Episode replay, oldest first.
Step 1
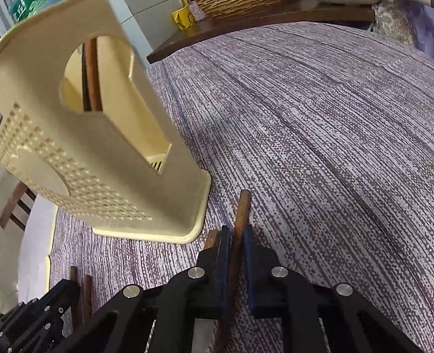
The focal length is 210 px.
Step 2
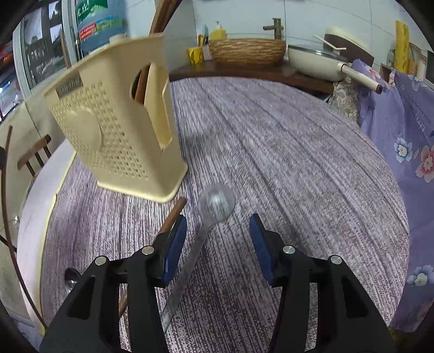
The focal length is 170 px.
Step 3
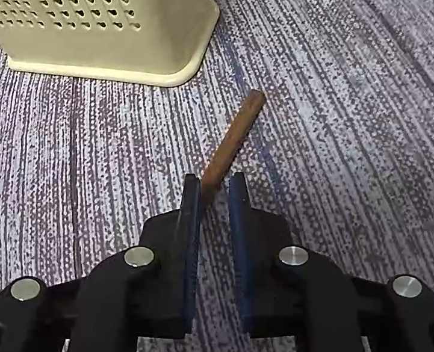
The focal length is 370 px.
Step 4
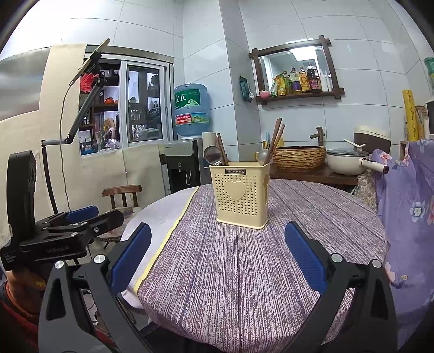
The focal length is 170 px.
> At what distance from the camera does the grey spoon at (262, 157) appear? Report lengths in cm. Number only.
38.2
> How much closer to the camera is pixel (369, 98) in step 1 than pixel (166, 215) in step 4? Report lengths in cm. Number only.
35.6
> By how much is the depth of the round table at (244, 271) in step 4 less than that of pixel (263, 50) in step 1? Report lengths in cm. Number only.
4.6
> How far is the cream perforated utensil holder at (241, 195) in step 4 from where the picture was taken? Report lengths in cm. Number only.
38.7
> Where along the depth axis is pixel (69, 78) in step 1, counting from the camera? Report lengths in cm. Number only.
11.0
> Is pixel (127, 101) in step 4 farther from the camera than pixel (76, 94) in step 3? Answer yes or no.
yes
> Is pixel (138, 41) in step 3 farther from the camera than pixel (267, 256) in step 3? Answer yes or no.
yes
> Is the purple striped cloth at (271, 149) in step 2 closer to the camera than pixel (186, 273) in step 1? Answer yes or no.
no
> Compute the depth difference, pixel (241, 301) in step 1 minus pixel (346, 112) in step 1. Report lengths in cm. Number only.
-4.9
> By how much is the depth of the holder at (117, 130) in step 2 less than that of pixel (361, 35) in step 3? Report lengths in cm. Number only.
5.6
